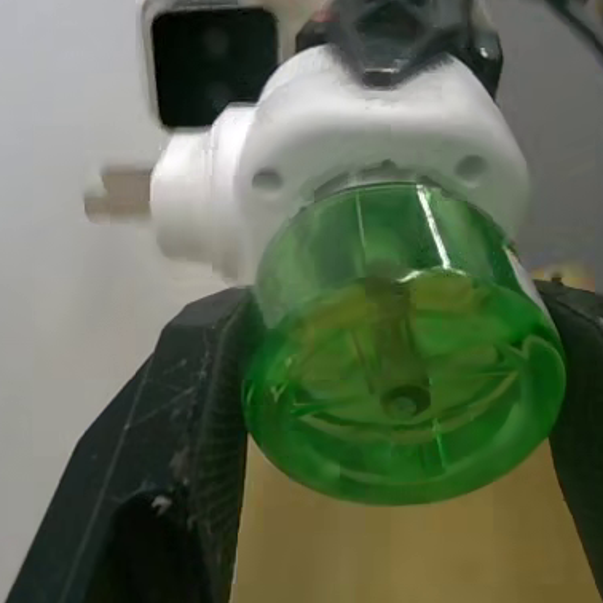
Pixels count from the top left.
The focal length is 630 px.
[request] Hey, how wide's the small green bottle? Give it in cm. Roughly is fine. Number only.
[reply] 4
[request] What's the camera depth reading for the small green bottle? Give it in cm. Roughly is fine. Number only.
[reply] 8
